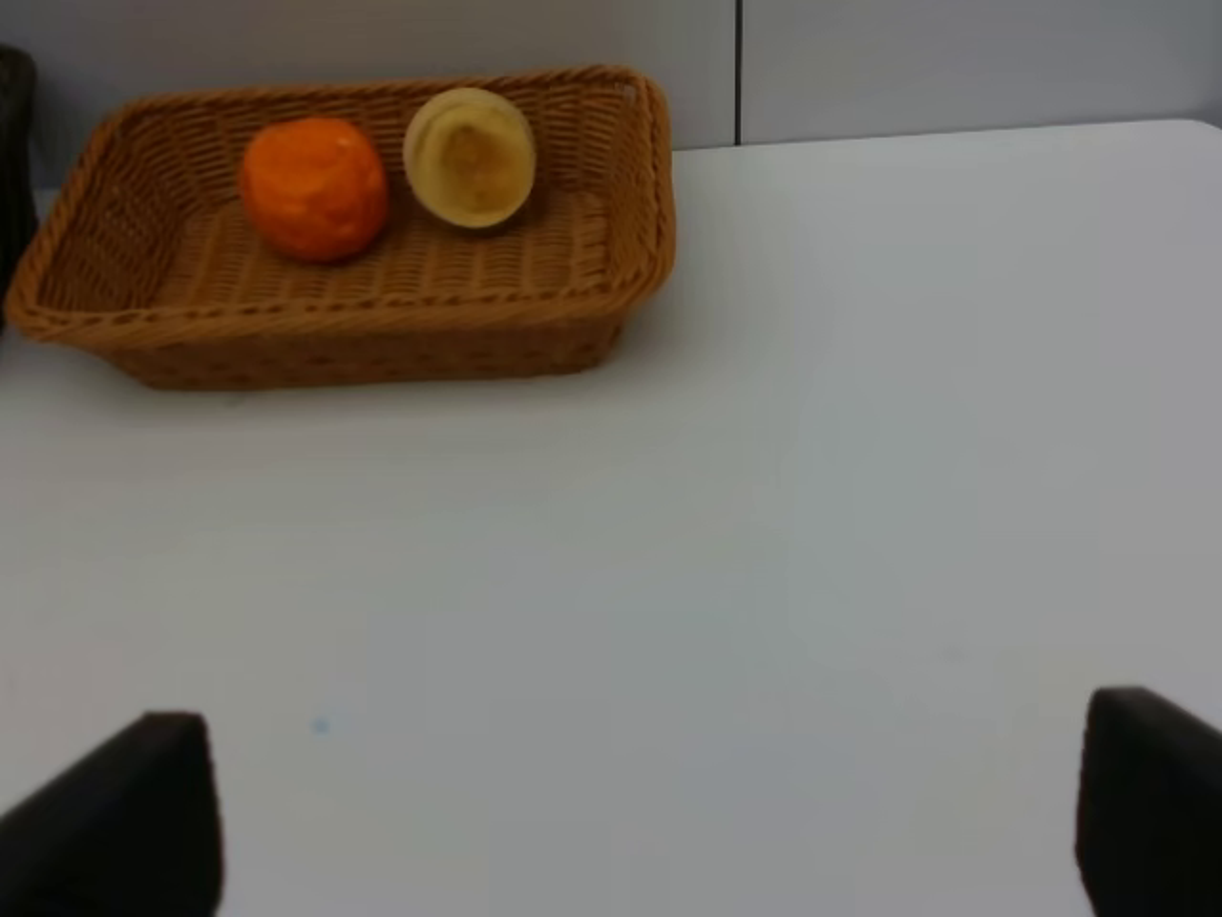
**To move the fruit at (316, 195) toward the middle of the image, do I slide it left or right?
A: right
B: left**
A

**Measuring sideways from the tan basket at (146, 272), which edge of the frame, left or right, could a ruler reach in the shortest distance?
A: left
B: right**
A

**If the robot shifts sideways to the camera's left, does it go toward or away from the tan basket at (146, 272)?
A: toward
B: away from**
A

